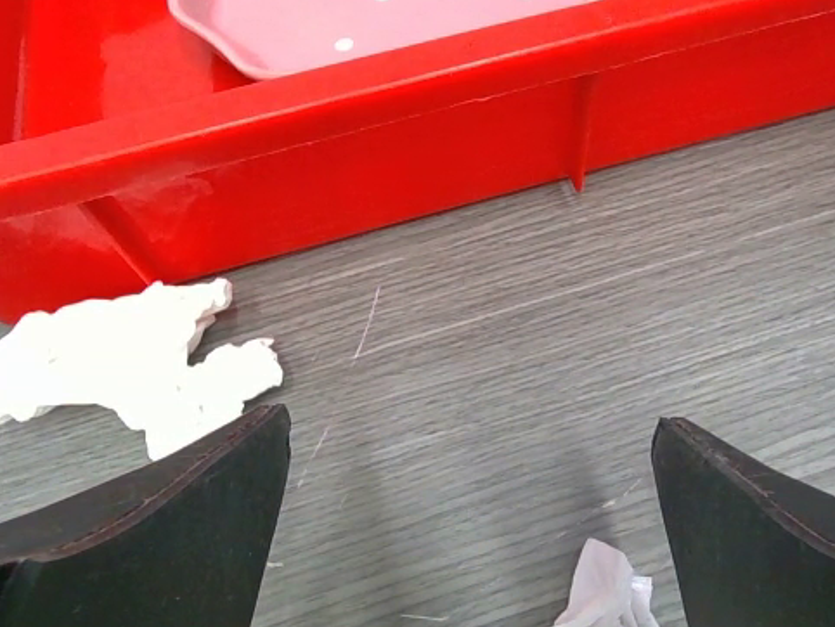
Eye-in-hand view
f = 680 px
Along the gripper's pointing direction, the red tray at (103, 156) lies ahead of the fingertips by 0.055m.
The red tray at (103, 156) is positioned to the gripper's left.
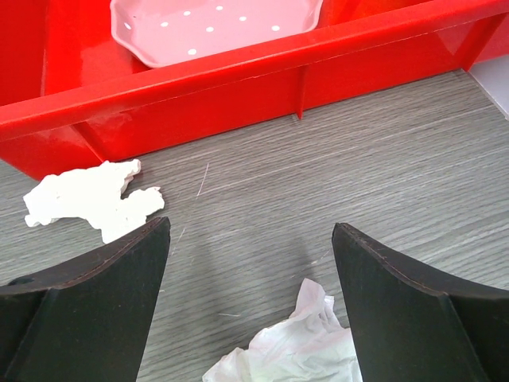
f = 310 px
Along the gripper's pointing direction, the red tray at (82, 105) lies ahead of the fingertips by 0.054m.
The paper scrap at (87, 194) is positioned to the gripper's left.
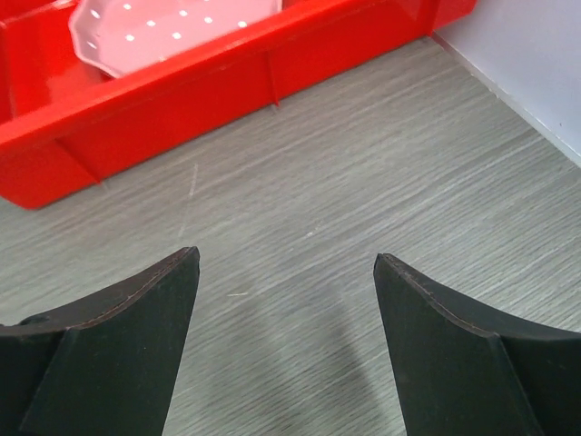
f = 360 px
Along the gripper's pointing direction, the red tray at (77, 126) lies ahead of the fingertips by 0.086m.
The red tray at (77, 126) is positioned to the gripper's left.
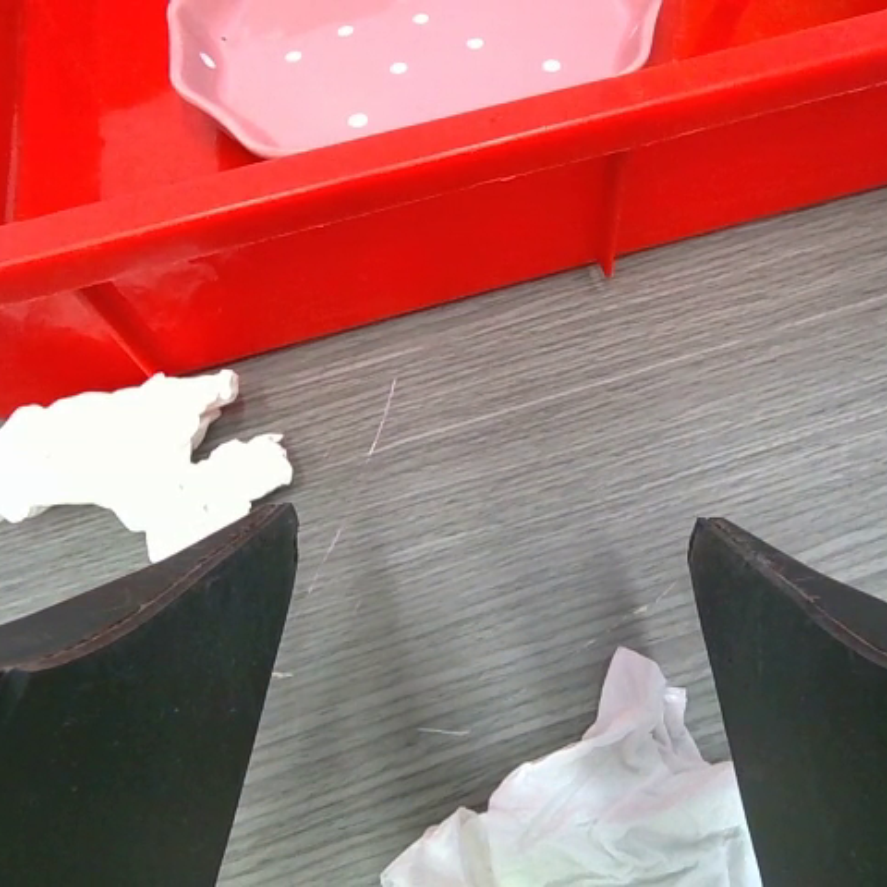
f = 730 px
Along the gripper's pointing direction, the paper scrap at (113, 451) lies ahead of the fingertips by 0.043m.
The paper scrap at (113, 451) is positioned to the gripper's left.
